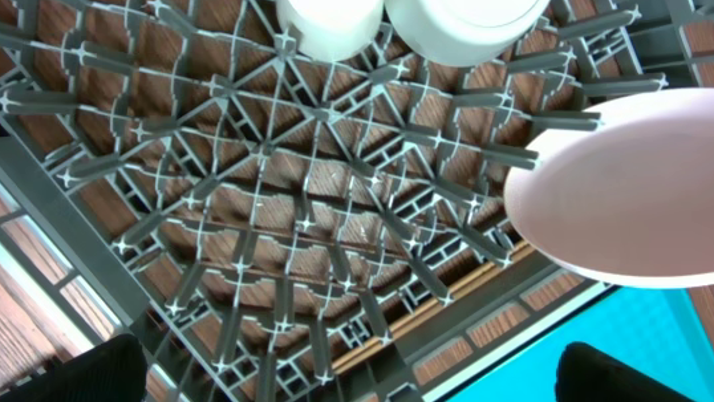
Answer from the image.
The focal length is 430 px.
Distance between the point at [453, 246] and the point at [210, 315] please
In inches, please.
Close to 8.7 in.
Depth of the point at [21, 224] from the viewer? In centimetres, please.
28.4 cm, roughly.
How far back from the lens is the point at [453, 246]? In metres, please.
The depth is 0.386 m.
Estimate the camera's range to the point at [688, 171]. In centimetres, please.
Roughly 28.6 cm from the viewpoint.
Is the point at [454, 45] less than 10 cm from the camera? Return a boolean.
False
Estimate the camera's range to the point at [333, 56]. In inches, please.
Maybe 12.1 in.
